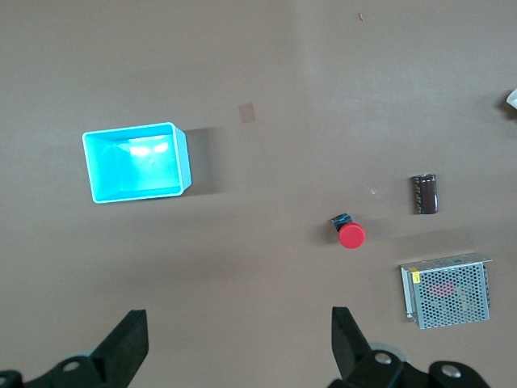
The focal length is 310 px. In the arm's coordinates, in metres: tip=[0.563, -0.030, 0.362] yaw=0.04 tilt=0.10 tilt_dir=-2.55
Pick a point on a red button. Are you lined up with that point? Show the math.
Red button: pixel (350, 234)
Going straight down, the gripper lands at: (273, 203)
Error right in the picture ≈ 0.116 m
Error up in the picture ≈ -0.036 m
Picture right, in the arm's axes = (cos(yaw), sin(yaw)) = (cos(0.04), sin(0.04)) = (0.999, 0.040)
Picture up, in the arm's axes = (-sin(yaw), cos(yaw)) = (-0.040, 0.999)
Move = error right × picture right + error up × picture up = 0.116 × (0.999, 0.040) + (-0.036) × (-0.040, 0.999) = (0.117, -0.031) m
Target = tip + move = (0.563, -0.030) + (0.117, -0.031) = (0.680, -0.061) m
Length of the move = √(0.117² + (-0.031)²) = 0.121 m
Lined up (within 0.02 m)? 0.121 ≥ 0.02, so no
